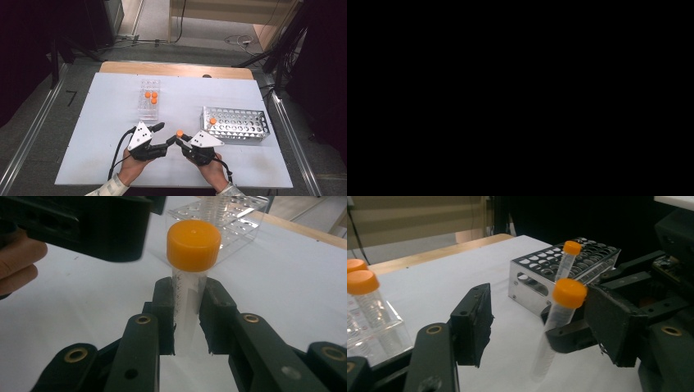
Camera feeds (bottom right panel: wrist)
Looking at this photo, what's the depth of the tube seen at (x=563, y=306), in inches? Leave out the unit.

4.5

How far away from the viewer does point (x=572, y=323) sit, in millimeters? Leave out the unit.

125

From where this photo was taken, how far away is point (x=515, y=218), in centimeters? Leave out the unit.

148.1

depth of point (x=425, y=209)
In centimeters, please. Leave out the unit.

136.3

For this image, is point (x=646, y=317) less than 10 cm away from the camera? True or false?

True.

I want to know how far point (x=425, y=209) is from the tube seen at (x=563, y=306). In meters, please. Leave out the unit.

1.602

